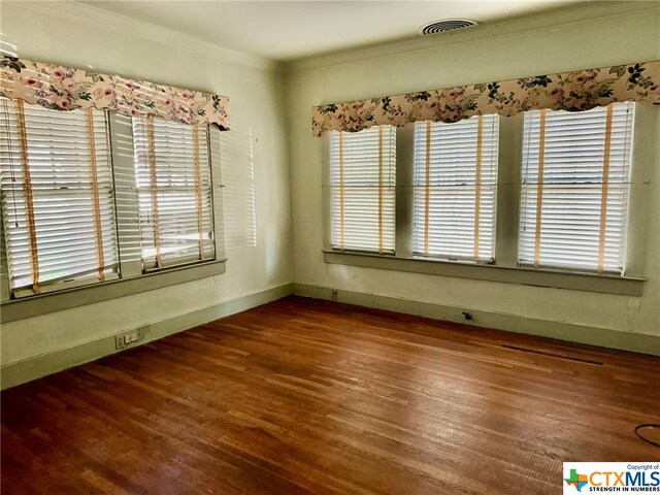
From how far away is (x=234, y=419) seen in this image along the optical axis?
272 cm

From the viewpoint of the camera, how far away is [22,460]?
7.69ft

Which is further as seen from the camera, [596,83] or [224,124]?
[224,124]

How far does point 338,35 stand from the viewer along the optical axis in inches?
164

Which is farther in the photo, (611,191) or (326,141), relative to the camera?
(326,141)

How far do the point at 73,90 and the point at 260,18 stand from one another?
1514mm

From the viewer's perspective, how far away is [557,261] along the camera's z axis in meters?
3.89

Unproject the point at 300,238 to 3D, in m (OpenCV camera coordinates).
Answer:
(-0.35, -0.11, 5.49)

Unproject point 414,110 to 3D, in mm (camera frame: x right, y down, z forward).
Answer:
(803, -1306, 4371)

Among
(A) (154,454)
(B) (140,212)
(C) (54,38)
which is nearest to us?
(A) (154,454)

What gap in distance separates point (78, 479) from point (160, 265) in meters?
2.13

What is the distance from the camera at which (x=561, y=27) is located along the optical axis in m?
3.69

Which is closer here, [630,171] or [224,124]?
[630,171]

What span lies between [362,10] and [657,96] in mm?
2279

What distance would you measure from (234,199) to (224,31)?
159cm

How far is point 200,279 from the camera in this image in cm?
446

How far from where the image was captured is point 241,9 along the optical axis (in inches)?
137

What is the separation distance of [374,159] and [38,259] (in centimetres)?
313

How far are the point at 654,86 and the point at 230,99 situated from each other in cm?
364

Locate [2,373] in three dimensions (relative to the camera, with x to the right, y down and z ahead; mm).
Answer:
(-2229, 860, 3113)

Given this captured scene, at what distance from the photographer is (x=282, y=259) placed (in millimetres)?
5457

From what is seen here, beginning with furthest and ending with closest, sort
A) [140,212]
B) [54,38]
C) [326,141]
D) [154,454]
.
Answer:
[326,141], [140,212], [54,38], [154,454]

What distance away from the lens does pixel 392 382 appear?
3.20 m
